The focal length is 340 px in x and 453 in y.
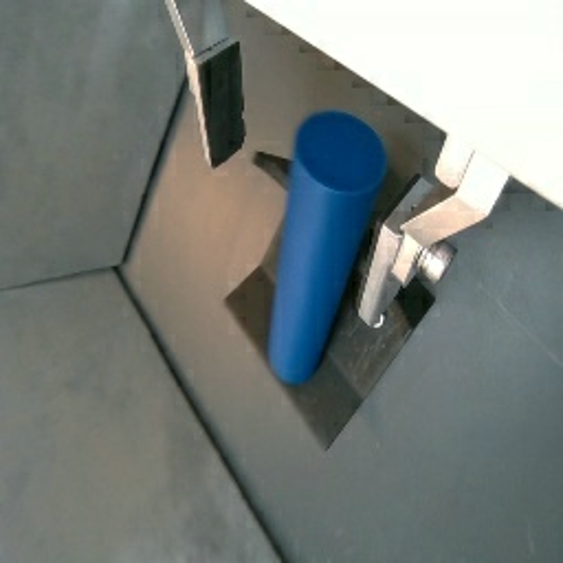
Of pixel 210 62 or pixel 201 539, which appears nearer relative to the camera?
pixel 210 62

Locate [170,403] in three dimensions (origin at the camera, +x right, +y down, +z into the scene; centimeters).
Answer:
(-11.1, 9.8, 36.4)

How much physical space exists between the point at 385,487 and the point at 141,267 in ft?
1.007

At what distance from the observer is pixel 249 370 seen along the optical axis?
0.325 m

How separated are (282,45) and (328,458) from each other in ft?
0.849

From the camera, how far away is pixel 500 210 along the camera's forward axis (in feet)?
0.681

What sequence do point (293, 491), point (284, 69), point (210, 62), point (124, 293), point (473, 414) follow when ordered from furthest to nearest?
point (124, 293), point (293, 491), point (284, 69), point (473, 414), point (210, 62)

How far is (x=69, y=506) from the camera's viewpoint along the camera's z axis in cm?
33.2

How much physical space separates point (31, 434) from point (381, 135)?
0.402 metres

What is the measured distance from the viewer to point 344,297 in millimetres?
260

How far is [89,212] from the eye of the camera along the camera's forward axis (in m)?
0.382

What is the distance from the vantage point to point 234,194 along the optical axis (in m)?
0.317

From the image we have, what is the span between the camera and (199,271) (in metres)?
0.350

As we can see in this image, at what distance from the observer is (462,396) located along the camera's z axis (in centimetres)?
22.7

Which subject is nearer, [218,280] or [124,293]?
[218,280]

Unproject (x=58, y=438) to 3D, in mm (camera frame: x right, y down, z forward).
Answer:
(-226, 123, 354)

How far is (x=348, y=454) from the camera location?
276mm

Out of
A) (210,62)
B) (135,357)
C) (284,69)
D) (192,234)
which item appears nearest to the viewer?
(210,62)

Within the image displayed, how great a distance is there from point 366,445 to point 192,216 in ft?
0.746

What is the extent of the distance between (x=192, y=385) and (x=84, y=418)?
11.6 cm

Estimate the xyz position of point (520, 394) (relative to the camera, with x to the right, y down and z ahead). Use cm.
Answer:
(15.1, 5.3, 21.0)

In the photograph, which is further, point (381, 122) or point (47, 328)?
point (47, 328)

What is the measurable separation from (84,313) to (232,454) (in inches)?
8.51
